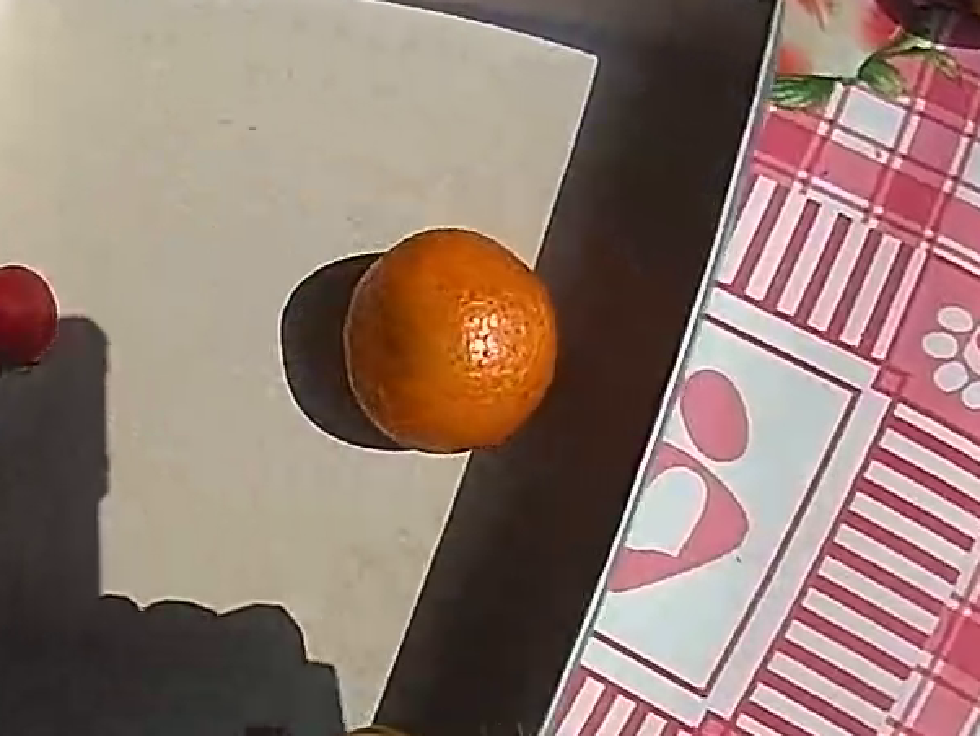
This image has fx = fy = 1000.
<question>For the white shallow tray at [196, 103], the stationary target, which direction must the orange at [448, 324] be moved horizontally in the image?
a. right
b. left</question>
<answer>b</answer>
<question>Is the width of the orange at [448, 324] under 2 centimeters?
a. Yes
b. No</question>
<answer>b</answer>
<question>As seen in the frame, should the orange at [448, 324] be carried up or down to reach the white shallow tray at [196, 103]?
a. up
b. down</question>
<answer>a</answer>
